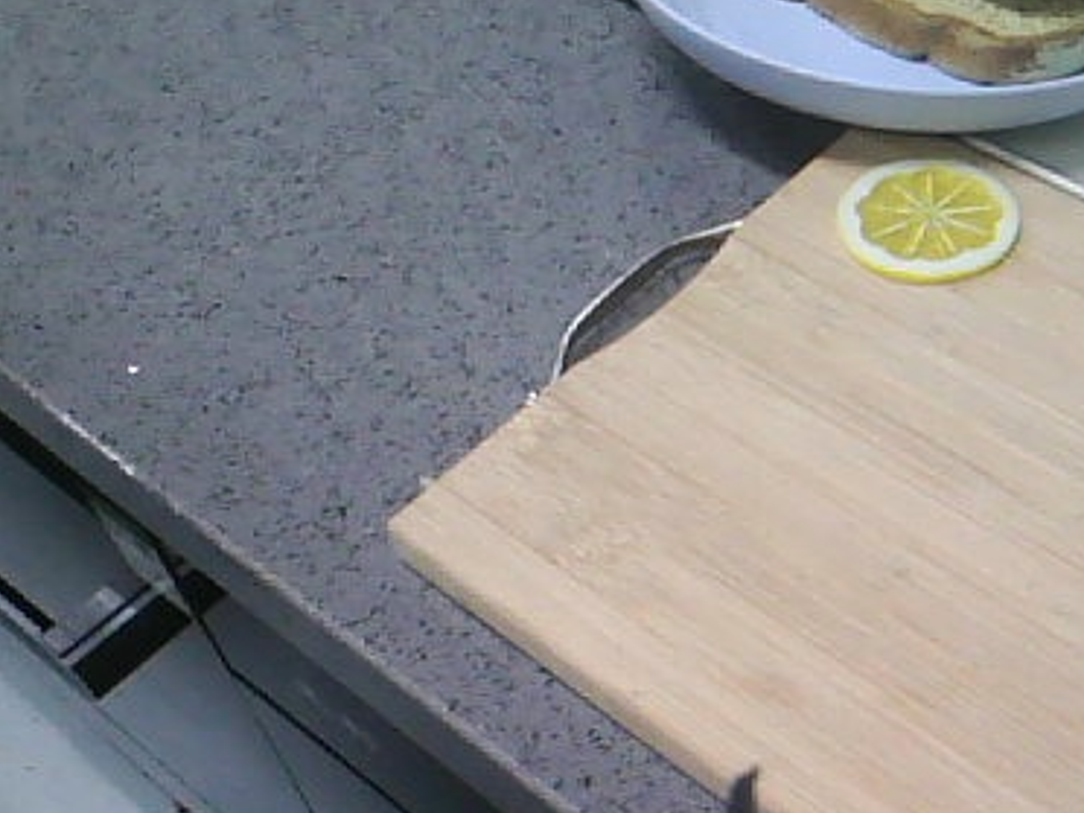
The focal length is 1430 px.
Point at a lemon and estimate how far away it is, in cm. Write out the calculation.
Pixel: (925, 220)
Opposite edges: (837, 221), (1018, 221)
Apparent span = 1018 − 837 = 181 px
Actual span ≈ 5.8 cm
Depth = focal length × actual span / apparent span = 1430 × 5.8 / 181 = 45.8 cm
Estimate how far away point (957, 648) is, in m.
0.377
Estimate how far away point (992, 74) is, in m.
0.498
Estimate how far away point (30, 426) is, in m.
0.487
